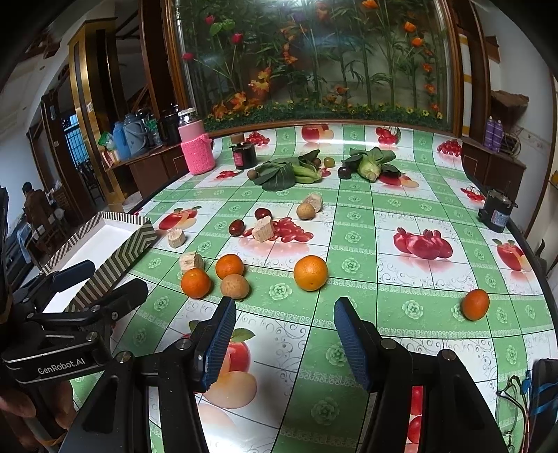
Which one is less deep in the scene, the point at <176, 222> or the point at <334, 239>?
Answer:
The point at <334, 239>
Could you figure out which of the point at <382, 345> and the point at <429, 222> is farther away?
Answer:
The point at <429, 222>
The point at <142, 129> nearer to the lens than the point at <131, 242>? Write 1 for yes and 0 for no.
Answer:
0
